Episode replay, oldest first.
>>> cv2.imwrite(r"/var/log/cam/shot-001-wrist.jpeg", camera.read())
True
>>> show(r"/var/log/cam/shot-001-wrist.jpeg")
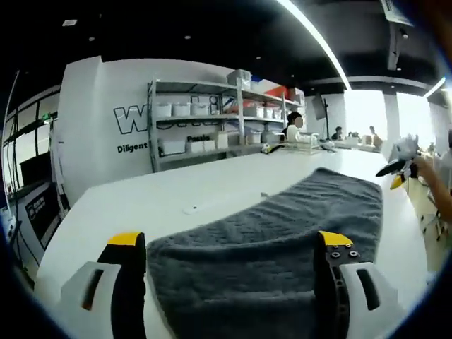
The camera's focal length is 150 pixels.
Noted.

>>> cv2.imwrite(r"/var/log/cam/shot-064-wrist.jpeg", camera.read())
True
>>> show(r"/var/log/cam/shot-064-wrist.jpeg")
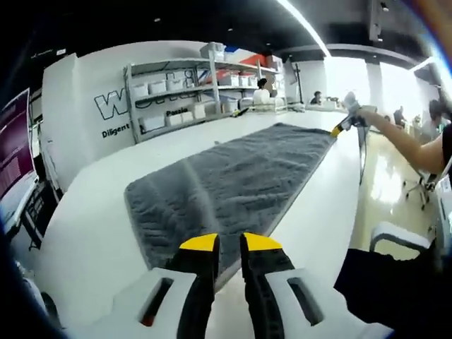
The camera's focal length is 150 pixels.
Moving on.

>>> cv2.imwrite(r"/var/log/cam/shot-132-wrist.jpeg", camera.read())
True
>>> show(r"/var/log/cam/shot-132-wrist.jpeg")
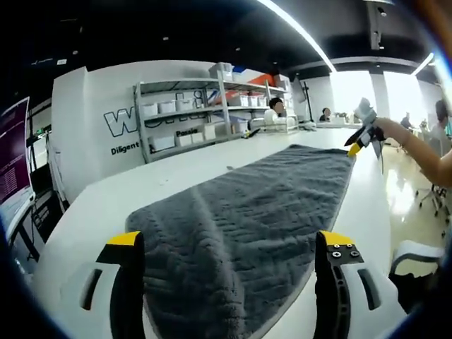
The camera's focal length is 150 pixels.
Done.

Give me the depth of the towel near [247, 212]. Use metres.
0.24
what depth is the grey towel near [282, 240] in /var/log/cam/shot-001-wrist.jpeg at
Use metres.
0.23
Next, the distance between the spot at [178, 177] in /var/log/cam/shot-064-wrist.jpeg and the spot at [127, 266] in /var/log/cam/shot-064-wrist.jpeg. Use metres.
0.23
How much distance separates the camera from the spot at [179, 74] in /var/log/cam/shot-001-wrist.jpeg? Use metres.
2.38
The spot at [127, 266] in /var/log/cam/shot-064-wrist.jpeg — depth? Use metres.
0.12
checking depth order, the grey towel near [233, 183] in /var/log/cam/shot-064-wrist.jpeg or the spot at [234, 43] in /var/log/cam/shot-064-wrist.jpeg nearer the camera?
grey towel near [233, 183] in /var/log/cam/shot-064-wrist.jpeg
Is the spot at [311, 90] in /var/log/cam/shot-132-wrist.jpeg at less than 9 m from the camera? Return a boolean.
true
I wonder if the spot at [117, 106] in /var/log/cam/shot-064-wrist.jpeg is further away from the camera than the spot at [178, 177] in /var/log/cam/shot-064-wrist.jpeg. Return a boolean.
true
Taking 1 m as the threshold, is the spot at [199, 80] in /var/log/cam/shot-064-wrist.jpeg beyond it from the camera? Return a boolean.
true
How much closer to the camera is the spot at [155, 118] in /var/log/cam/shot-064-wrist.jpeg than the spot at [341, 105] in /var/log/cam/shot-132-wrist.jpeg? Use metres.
2.04
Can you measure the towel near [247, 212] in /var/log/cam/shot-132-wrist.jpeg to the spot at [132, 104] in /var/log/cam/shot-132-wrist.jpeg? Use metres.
2.81
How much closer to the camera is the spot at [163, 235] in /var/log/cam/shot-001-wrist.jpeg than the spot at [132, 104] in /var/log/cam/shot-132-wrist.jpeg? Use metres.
1.81
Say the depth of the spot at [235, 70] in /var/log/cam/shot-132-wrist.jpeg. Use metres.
3.57
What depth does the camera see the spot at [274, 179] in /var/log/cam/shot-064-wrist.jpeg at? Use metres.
0.27
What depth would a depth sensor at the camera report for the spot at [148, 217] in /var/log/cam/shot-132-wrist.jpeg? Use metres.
0.26
